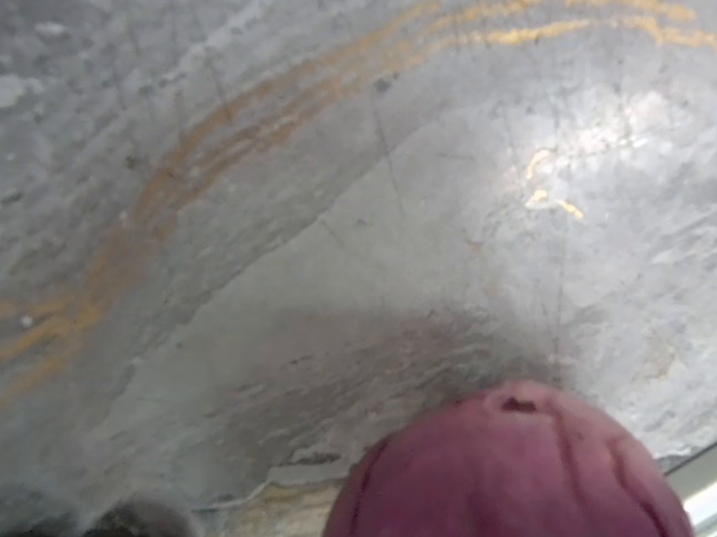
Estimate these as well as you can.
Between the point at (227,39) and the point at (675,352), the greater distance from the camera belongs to the point at (675,352).
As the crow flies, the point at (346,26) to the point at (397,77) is 10mm.
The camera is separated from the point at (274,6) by 81mm.
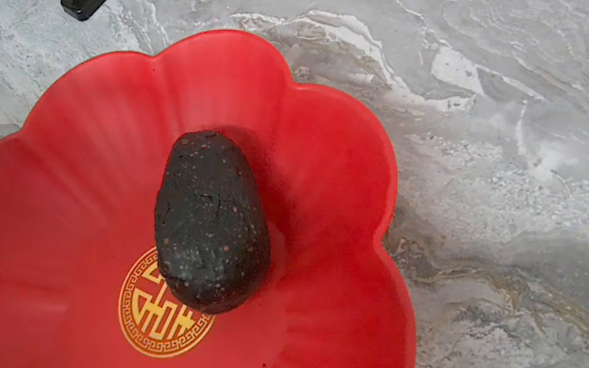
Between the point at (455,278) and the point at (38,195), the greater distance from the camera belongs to the point at (38,195).
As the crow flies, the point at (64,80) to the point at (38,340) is 140mm.
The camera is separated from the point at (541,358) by 212mm.
